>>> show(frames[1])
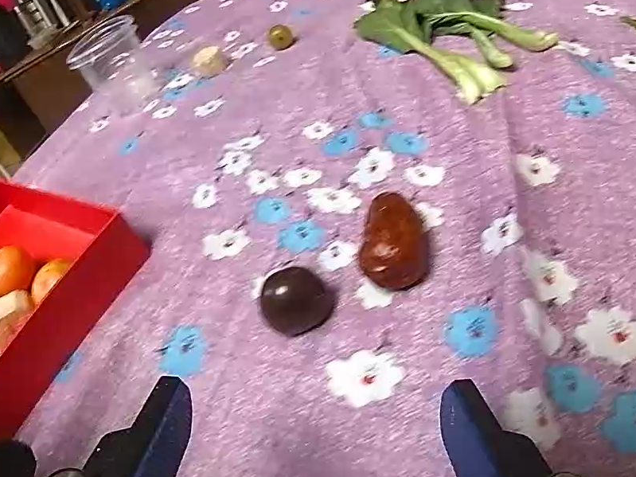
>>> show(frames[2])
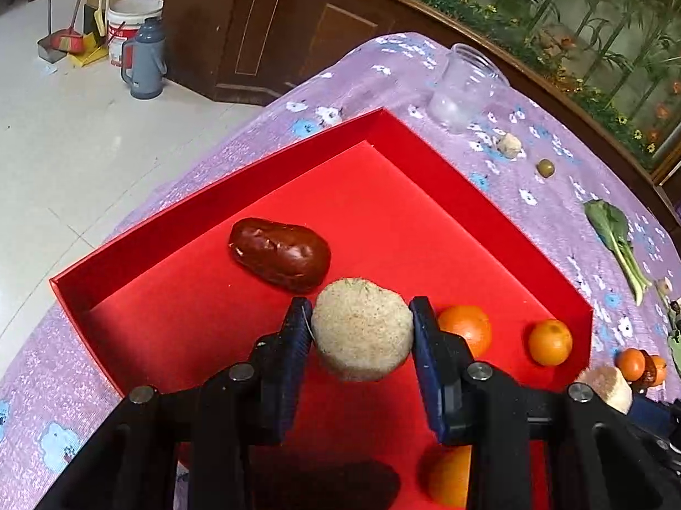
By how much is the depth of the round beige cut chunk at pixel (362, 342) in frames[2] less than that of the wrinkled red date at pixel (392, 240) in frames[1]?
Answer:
8.0 centimetres
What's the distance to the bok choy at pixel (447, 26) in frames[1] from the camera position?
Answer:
32.7 centimetres
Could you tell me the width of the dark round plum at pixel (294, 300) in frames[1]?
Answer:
2.8 centimetres
